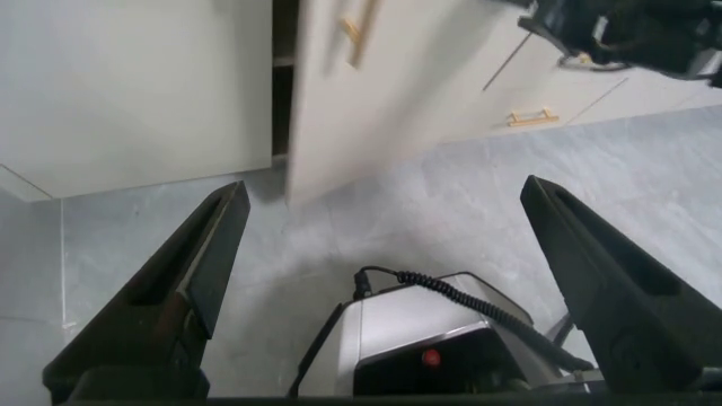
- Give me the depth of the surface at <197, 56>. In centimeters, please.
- about 45.1 cm
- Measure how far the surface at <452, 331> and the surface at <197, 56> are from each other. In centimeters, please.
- about 56.1 cm
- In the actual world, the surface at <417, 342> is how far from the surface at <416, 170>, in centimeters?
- about 51.8 cm
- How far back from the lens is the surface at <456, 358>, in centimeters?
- about 61.7 cm
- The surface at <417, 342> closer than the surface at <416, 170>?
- yes
